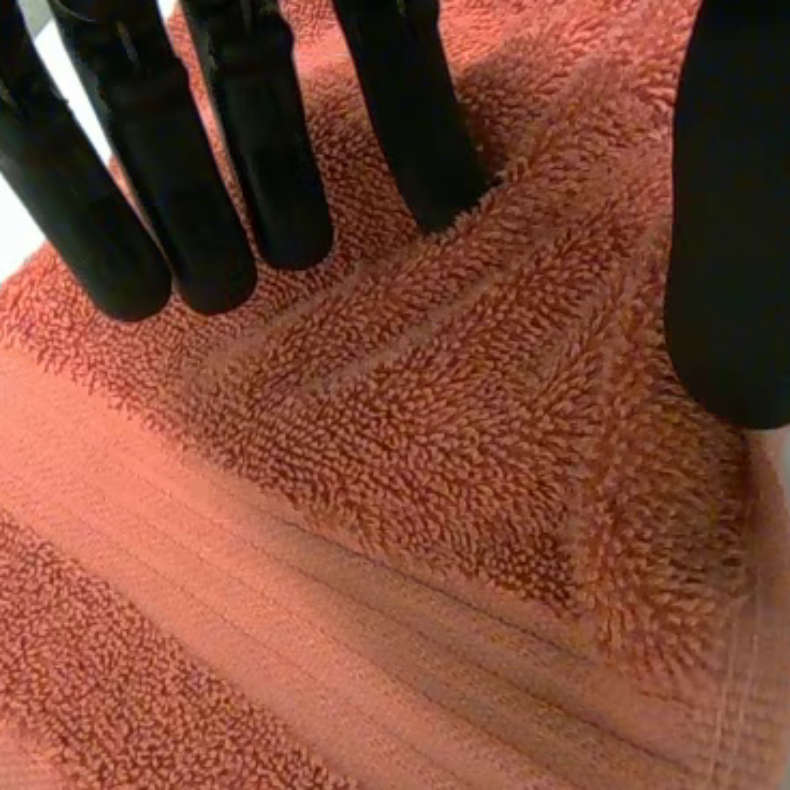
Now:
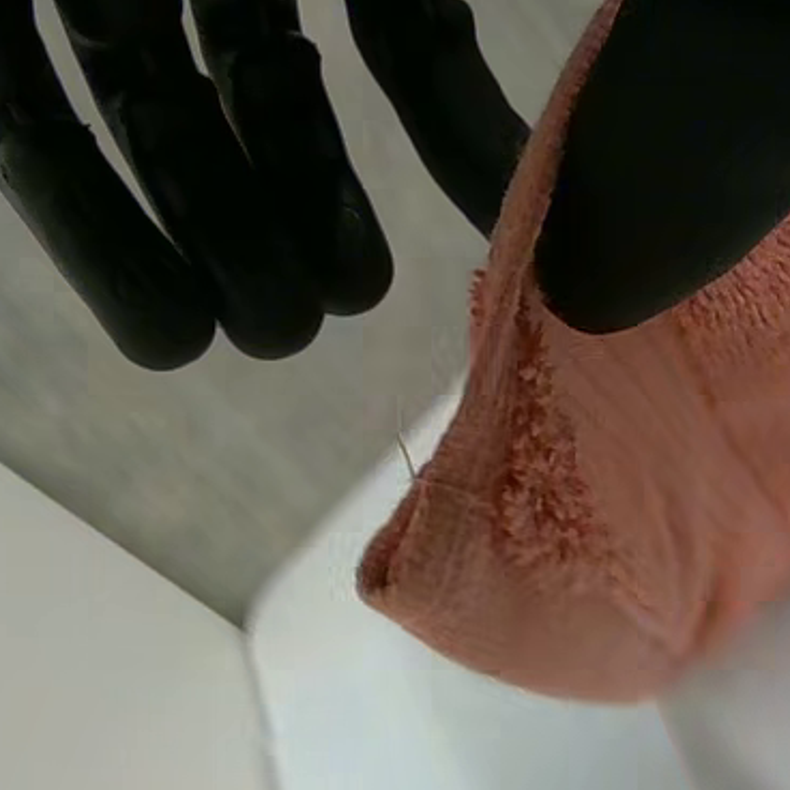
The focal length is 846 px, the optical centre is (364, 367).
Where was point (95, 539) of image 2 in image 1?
out of view
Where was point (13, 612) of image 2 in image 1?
out of view
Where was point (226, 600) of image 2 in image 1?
out of view
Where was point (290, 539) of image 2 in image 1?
out of view
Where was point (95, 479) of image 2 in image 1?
out of view
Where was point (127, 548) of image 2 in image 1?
out of view
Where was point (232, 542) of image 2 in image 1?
out of view
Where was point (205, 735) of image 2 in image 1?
out of view
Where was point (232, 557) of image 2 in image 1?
out of view
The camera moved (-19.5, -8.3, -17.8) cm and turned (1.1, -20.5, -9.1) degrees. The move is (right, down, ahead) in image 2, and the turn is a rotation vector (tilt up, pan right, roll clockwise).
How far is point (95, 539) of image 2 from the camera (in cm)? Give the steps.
In image 1: out of view, so can't triangulate
Estimated depth: about 69.2 cm
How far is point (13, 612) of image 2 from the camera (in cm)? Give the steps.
In image 1: out of view, so can't triangulate
Estimated depth: about 53.8 cm
